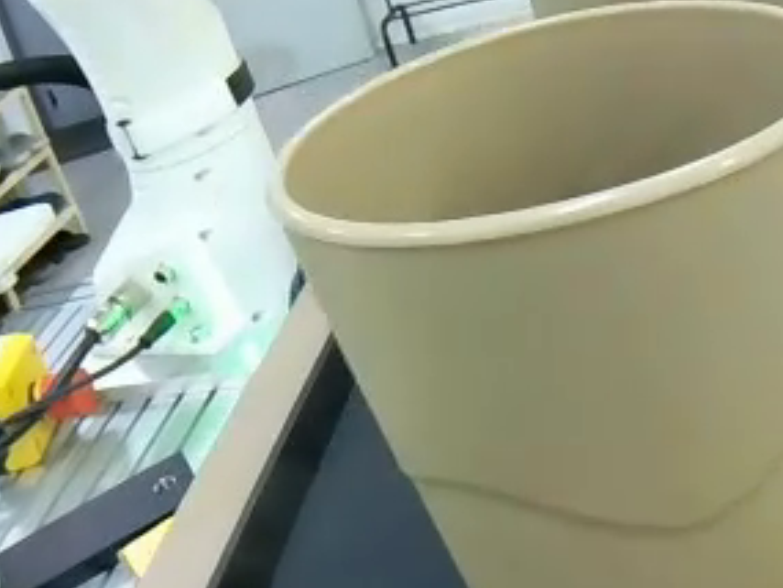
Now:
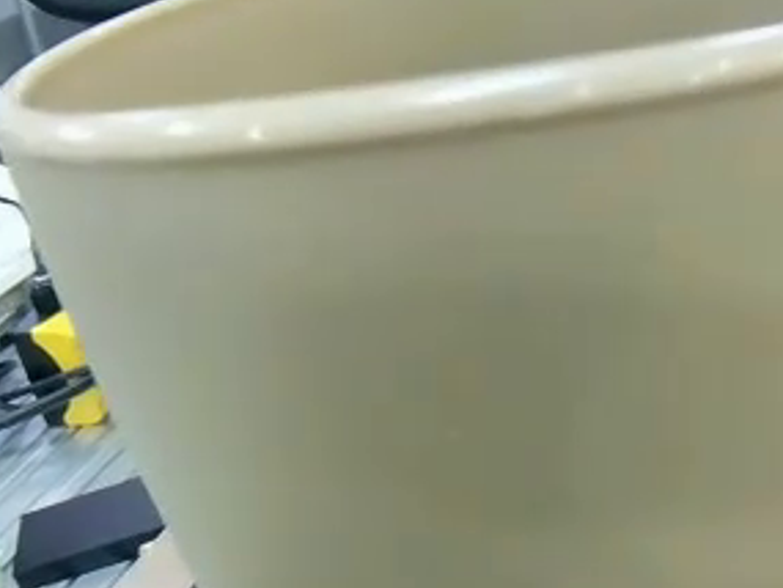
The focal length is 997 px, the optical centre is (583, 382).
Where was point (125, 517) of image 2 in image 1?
[95, 533]
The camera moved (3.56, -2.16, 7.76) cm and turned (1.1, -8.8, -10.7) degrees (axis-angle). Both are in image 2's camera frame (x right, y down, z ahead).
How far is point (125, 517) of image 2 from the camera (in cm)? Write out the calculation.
In image 1: (95, 533)
Lens distortion: too large to triangulate
Estimated depth: about 52.9 cm
